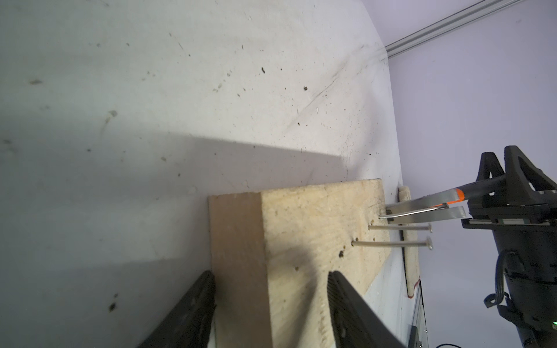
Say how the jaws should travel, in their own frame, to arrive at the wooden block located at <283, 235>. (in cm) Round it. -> Expressed in the hand's own frame, the displacement to the wooden block located at <283, 235> is 0 cm right, 3 cm up and 0 cm forward.
